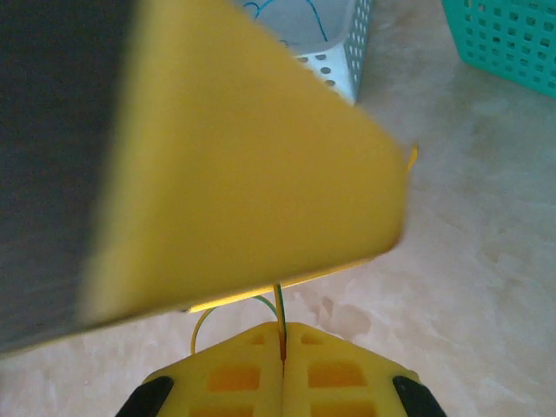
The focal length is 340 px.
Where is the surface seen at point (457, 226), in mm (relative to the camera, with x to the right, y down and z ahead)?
(128, 10, 242)

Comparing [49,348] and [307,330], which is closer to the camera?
[307,330]

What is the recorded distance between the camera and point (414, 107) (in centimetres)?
29.5

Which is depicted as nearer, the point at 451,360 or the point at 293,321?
the point at 451,360

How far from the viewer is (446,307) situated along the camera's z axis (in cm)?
22.4

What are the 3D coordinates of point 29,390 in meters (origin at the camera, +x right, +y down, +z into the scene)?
(-0.235, 0.168, 0.319)

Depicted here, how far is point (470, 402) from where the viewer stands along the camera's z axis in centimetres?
19.9

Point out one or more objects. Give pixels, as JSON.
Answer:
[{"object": "big blurred yellow block", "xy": [243, 156]}]

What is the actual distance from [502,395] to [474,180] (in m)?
0.14

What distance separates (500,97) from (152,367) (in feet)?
1.18

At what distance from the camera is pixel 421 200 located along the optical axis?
0.850 feet

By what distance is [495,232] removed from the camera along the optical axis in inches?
9.12

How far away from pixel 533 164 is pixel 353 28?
6.74 inches

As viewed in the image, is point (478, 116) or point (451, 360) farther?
point (478, 116)

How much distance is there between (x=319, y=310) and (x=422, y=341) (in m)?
0.07

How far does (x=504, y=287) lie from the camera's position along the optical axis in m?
0.22

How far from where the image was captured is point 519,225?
0.748 feet

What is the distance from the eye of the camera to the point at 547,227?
0.22 metres
